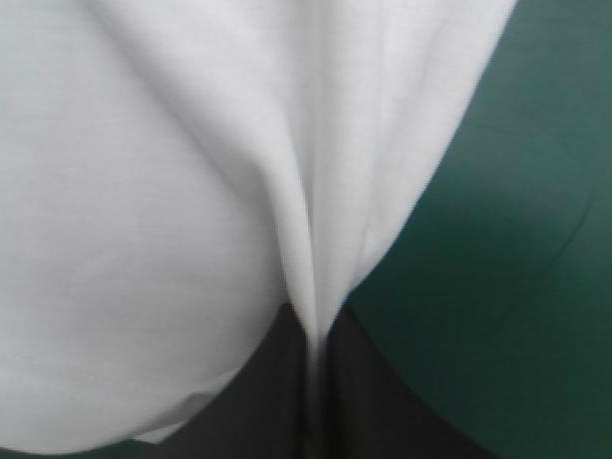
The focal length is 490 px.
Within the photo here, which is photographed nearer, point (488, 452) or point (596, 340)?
point (488, 452)

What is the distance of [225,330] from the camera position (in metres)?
0.121

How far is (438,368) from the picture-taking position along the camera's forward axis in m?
0.116

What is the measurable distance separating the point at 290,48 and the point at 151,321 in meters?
0.071

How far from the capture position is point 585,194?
9.6 centimetres

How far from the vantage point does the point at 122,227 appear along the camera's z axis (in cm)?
11.3

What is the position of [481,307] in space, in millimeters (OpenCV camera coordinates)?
(38, 17, 108)

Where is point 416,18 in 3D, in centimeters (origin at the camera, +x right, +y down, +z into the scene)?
(2.1, -4.0, 9.3)

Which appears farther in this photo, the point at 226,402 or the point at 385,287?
the point at 385,287

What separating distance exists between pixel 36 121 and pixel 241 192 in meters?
0.046

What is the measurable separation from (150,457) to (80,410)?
3.00 inches

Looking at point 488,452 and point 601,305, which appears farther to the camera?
point 601,305

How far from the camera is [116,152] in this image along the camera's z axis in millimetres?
108

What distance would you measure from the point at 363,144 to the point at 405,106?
1.1 cm

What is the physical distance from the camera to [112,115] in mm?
106

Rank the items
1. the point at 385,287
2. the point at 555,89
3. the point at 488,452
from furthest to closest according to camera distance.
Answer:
the point at 385,287 > the point at 555,89 > the point at 488,452

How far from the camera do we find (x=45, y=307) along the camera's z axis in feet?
0.396

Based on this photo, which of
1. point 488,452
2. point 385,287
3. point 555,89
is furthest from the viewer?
point 385,287

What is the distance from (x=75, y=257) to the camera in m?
0.116

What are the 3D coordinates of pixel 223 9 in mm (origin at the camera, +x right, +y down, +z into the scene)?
(-16, -43, 96)

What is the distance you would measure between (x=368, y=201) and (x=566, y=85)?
0.042 m

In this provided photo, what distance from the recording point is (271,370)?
0.088 metres
